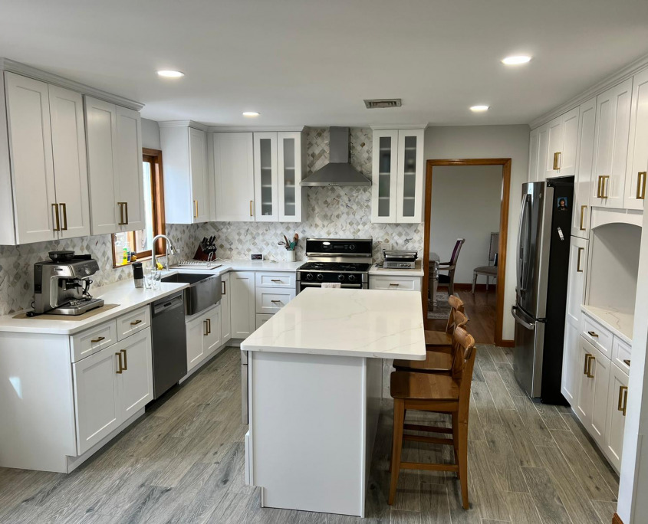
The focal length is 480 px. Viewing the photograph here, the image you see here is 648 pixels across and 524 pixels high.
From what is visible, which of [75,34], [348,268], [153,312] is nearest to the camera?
[75,34]

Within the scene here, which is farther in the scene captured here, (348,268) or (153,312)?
(348,268)

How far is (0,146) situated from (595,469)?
398cm

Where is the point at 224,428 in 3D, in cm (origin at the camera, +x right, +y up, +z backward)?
(-72, -120, -342)

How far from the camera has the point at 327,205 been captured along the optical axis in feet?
18.1

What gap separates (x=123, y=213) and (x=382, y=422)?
255 cm

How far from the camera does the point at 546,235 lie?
3.67m

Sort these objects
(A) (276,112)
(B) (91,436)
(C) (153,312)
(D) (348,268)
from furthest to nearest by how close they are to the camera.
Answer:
1. (D) (348,268)
2. (A) (276,112)
3. (C) (153,312)
4. (B) (91,436)

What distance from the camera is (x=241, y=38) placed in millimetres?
2318

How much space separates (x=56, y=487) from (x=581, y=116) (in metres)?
4.28

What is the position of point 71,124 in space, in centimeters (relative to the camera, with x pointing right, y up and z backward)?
(-167, 91, -316)

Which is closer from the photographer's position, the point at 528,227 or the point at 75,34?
the point at 75,34

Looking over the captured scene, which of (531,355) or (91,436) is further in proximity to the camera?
(531,355)

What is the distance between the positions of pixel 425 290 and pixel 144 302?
10.4 feet

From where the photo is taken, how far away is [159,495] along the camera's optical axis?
8.67 feet

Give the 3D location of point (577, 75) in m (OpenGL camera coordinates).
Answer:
(1.60, 1.18, -3.01)

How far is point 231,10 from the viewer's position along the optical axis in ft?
6.45

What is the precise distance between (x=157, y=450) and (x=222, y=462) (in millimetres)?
475

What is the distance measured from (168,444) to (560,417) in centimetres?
287

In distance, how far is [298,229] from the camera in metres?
5.62

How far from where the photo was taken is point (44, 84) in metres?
2.92

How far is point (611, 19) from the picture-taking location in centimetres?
207

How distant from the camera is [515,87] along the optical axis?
333 cm
